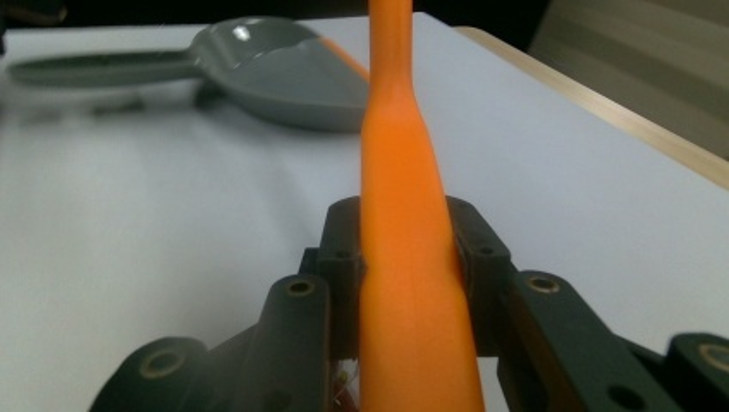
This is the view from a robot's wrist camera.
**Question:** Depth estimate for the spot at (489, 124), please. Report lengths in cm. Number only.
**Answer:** 30.9

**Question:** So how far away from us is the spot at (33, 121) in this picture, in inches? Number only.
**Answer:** 9.8

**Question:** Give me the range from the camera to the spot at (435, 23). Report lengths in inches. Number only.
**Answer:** 19.3

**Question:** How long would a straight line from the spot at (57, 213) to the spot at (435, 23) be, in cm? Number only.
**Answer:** 46.1

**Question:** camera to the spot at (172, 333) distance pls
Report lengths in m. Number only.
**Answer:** 0.153

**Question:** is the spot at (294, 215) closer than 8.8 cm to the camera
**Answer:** nope

